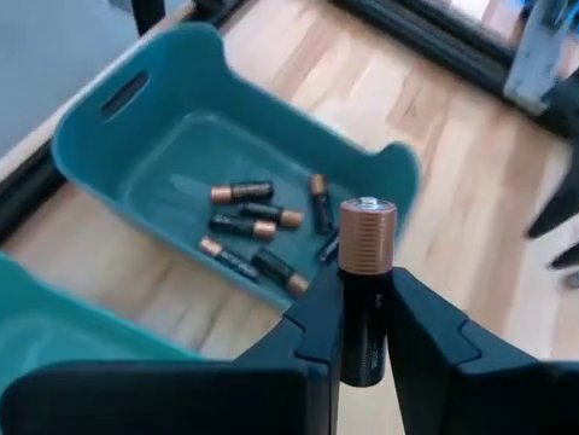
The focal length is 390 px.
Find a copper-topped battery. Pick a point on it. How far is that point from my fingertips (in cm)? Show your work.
Where the fingertips would meet: at (366, 289), depth ≈ 11.0 cm
Copper-topped battery: at (368, 213), depth ≈ 9.5 cm
Ahead = object depth - fingertip depth = 9.5 - 11.0 = -1.5 cm
Right of the fingertips ≈ -0.1 cm
Down from the fingertips ≈ -2.1 cm
Straight-line distance = √(ahead² + right² + down²) = √((-1.5)² + (-0.1)² + (-2.1)²) = 2.6 cm
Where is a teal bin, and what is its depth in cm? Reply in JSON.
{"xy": [175, 131], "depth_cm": 31.4}
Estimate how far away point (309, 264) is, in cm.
30.2
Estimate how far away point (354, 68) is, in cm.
39.7
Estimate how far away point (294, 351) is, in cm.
6.3
